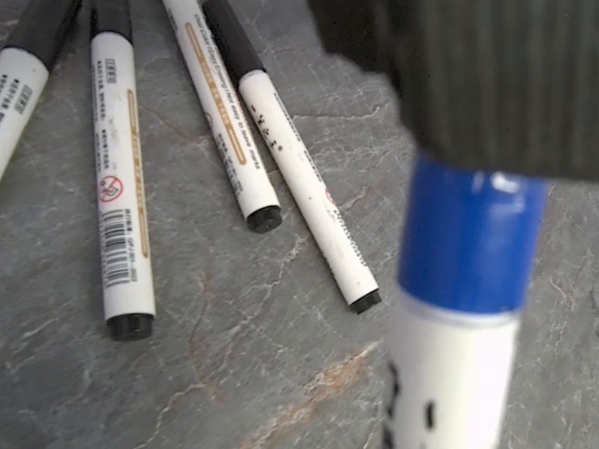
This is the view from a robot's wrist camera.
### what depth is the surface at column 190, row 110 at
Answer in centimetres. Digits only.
22.0

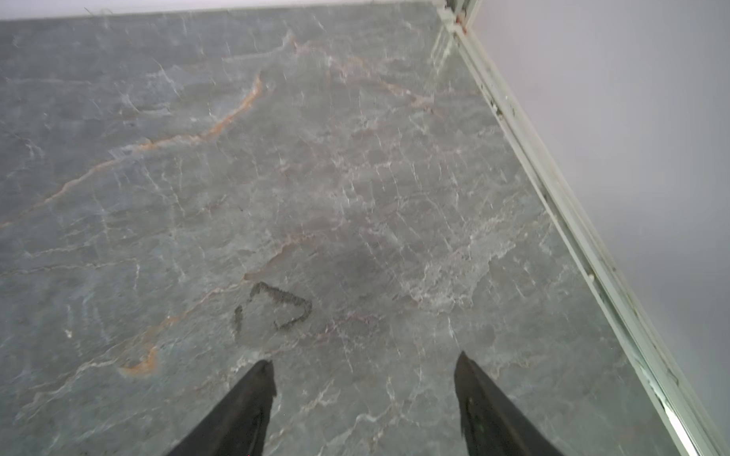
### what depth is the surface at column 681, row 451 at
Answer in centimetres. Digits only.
17.2

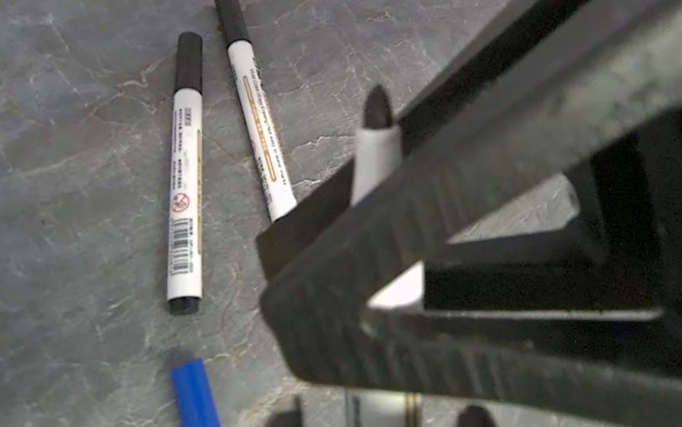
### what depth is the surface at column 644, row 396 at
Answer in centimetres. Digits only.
7.4

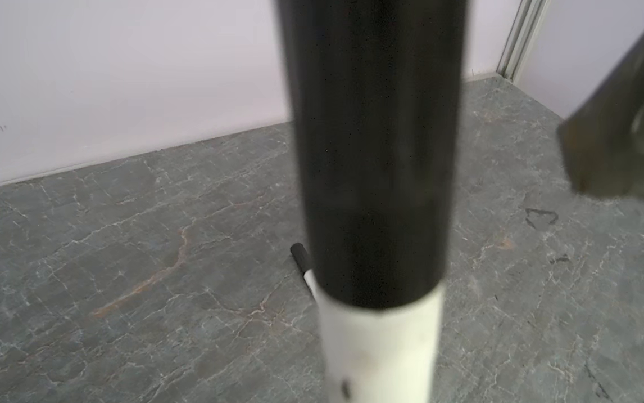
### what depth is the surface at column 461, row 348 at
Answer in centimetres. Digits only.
31.6

